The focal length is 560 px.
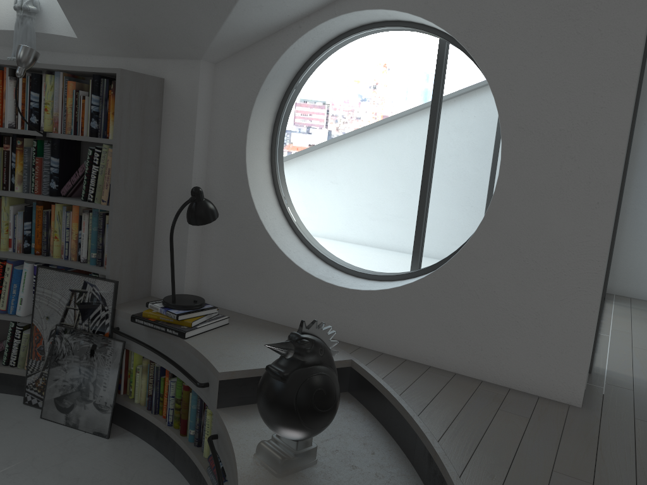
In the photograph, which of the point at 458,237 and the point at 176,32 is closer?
the point at 176,32

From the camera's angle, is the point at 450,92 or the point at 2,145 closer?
the point at 2,145

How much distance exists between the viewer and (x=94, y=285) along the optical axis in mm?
3252

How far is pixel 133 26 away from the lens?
3188 mm

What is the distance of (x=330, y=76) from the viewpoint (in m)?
33.8

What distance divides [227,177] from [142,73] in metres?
0.76

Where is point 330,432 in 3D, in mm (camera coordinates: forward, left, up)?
(2422, -29, -894)

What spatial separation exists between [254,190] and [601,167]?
6.11 ft

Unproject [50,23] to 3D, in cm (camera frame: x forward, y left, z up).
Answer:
(343, 167, 124)

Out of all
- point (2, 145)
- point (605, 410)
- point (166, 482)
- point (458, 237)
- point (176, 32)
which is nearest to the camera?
point (605, 410)

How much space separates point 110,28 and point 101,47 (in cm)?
23

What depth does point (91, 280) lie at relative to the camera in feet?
10.7

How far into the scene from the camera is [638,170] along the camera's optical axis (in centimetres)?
498

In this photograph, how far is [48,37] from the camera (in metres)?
3.47

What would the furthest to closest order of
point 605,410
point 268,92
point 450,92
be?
point 450,92 → point 268,92 → point 605,410

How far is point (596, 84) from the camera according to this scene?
2408 millimetres

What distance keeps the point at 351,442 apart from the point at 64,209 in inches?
88.0

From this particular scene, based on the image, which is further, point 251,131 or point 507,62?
point 251,131

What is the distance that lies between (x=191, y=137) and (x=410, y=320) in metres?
1.66

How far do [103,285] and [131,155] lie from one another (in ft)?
2.51

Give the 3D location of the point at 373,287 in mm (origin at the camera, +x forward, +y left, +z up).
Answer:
(3048, -270, -337)

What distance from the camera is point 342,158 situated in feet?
77.2

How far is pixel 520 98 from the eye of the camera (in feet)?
8.40
